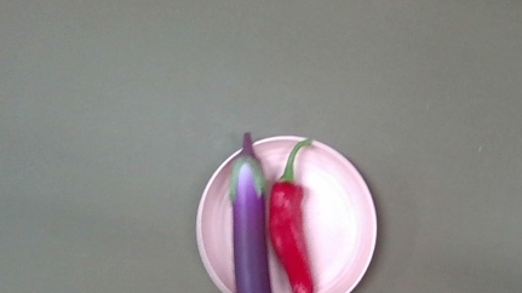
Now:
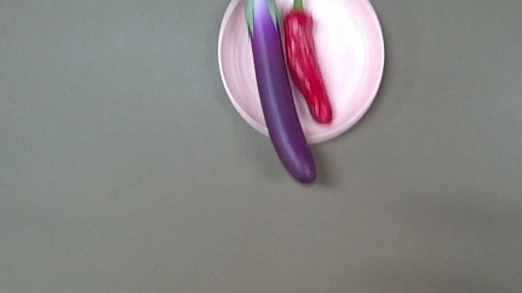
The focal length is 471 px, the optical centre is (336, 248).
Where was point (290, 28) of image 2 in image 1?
[275, 198]
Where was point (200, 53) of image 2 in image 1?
[183, 211]
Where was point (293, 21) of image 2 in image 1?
[280, 191]
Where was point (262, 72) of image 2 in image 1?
[238, 245]
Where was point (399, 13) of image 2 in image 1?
[397, 192]
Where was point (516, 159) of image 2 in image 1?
out of view
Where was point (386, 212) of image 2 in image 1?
out of view
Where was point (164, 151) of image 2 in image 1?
out of view
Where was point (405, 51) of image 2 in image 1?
[401, 230]
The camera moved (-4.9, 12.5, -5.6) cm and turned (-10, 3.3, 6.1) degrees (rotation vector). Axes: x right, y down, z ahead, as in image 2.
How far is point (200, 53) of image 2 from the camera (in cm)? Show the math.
Match in image 1: (183, 211)
Lens distortion: small
With the camera's turn undone = (183, 211) rotated by (10, -3.3, -6.1) degrees = (140, 144)
Shift in y = 144 - 53 = 91 px
Pixels from centre = 144 - 248 = -104 px
Depth = (focal length × move down - pixels from centre × move ahead) / shift = (471 × 12.5 - (-104) × (-5.6)) / 91 = (5887.5 - 582.4) / 91 = 5305.1 / 91 = 58.3 cm
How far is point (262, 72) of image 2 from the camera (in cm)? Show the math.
Match in image 1: (238, 245)
Lens distortion: small
With the camera's turn undone = (238, 245) rotated by (10, -3.3, -6.1) degrees = (203, 174)
Shift in y = 174 - 72 = 102 px
Pixels from centre = 174 - 248 = -74 px
Depth = (focal length × move down - pixels from centre × move ahead) / shift = (471 × 12.5 - (-74) × (-5.6)) / 102 = (5887.5 - 414.4) / 102 = 5473.1 / 102 = 53.7 cm
